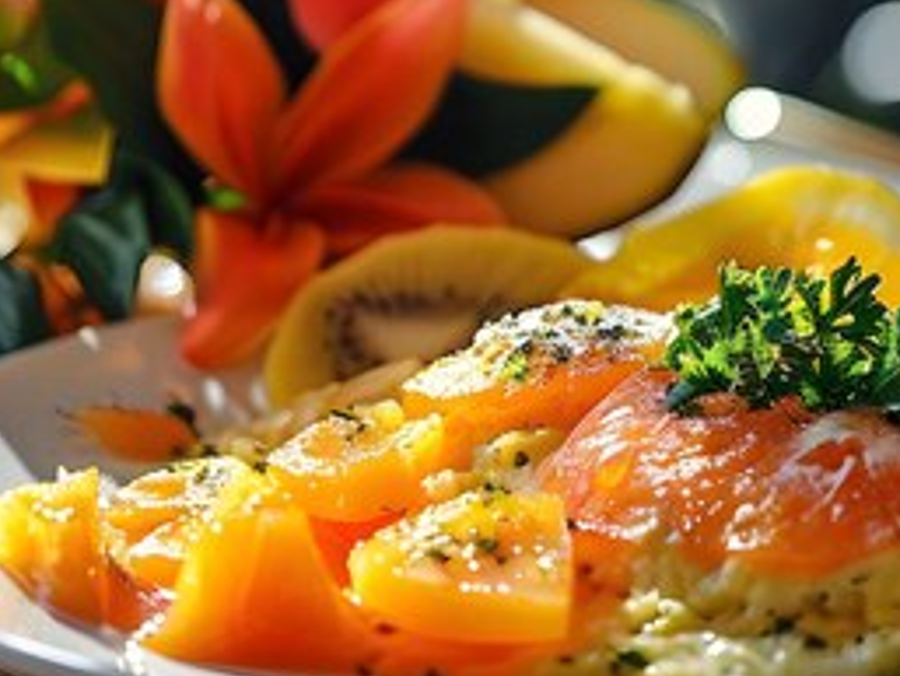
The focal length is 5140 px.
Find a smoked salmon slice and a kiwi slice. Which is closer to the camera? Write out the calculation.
Smoked salmon slice: pixel (814, 481), depth ≈ 74.7 cm
Kiwi slice: pixel (411, 299), depth ≈ 88.3 cm
Depths: 74.7 < 88.3
Answer: smoked salmon slice
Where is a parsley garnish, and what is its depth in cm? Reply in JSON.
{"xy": [817, 348], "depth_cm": 77.0}
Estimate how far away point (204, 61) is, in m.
0.91
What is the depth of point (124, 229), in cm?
91.6
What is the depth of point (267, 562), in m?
0.73
